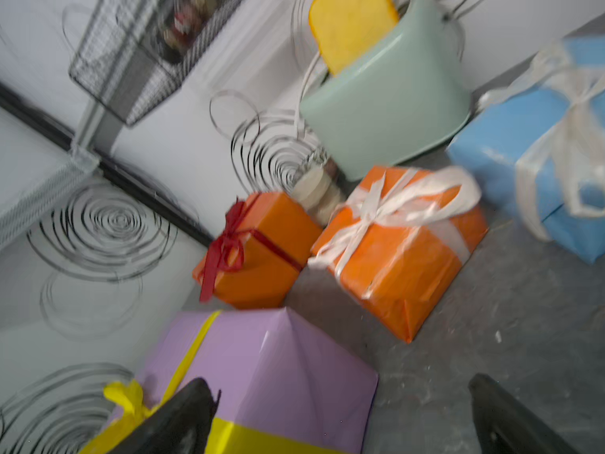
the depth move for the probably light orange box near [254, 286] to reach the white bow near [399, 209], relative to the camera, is closer
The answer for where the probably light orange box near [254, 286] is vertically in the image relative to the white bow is down.
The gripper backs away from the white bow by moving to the left.
